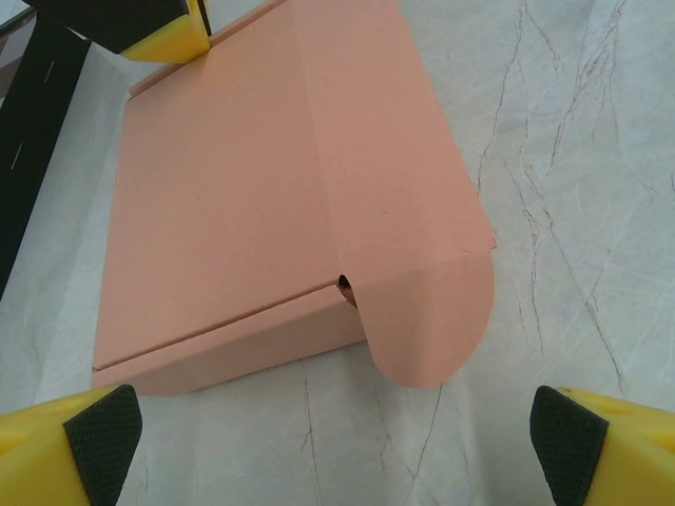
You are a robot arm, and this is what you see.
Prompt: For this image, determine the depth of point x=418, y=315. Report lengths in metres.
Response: Its depth is about 0.109 metres.

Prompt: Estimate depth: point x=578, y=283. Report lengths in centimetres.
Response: Approximately 12.7 centimetres.

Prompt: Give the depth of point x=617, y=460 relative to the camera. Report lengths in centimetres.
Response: The depth is 6.7 centimetres.

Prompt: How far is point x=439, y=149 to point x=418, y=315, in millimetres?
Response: 49 millimetres

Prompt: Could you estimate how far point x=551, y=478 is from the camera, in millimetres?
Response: It's 86 millimetres away.

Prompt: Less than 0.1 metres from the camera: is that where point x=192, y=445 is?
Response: no

